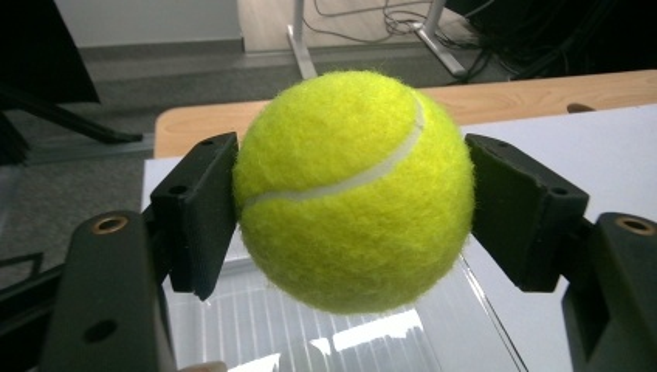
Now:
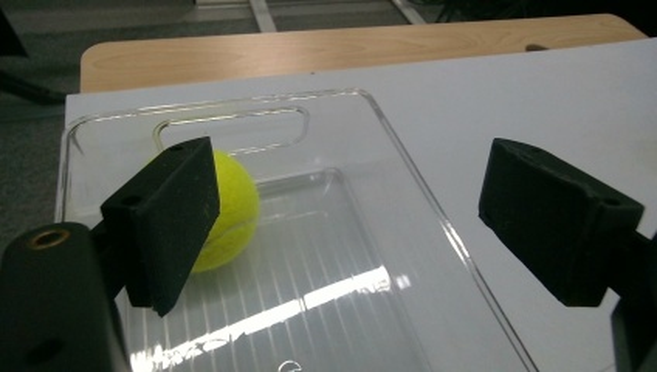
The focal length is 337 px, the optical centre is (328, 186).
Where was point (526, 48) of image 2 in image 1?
[567, 109]
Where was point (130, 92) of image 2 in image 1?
hidden
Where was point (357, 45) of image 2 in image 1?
hidden
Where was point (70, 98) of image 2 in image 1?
[148, 163]
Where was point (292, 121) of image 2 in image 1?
hidden
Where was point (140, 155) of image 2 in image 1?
hidden
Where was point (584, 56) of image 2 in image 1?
[631, 117]
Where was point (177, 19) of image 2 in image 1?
[227, 66]
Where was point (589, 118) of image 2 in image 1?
[638, 184]
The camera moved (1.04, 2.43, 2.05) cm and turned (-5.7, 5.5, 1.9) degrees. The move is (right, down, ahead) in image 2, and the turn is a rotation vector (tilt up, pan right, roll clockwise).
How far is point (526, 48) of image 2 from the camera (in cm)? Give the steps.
Match in image 1: (567, 109)
Lens distortion: small
Without the rotation = (567, 109) rotated by (5.7, -5.5, -1.9) degrees = (524, 71)
Disparity in y = 71 - 48 = 23 px
Pixels from centre = 71 - 186 = -115 px
Depth = (focal length * move down - pixels from centre * move ahead) / disparity = (337 * 2.43 - (-115) * 2.05) / 23 = (818.91 - (-235.75)) / 23 = 1054.66 / 23 = 45.9 cm
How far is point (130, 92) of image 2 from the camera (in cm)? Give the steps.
Match in image 1: hidden, so can't triangulate
Depth by eye ~ 27.4 cm
